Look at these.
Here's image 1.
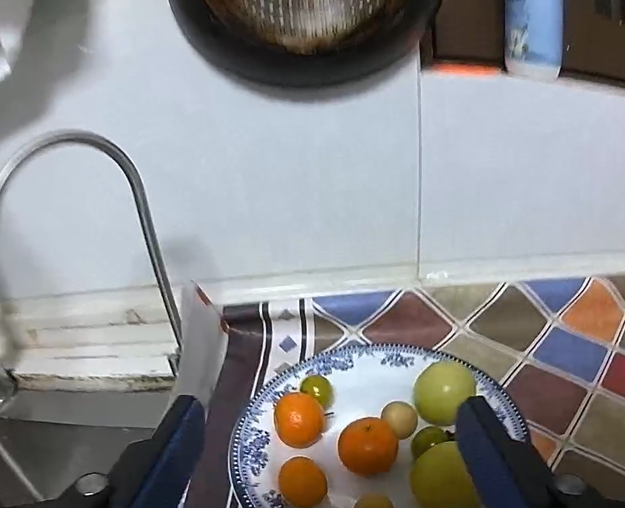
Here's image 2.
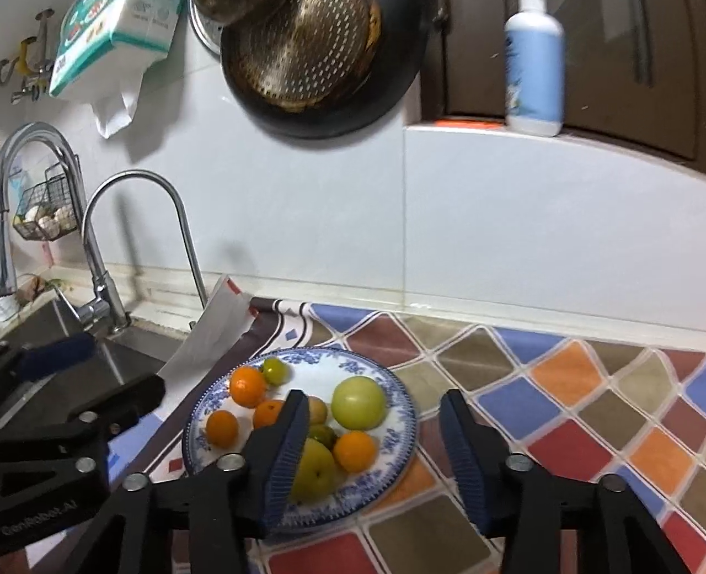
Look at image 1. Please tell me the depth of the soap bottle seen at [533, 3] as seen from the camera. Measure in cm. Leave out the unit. 29.8
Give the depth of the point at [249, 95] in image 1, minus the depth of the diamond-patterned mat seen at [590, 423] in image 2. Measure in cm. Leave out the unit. 8.5
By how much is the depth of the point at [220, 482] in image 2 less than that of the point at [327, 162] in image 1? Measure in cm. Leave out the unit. 29.6
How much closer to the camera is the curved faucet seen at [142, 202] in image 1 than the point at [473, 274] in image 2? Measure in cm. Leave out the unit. 7.1
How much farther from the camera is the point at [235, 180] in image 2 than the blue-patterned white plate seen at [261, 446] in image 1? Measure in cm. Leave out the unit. 12.1
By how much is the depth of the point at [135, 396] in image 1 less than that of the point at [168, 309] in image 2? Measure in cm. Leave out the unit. 15.1
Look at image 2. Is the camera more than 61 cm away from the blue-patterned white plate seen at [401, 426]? No
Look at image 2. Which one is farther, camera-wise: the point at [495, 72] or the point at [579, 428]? point at [495, 72]
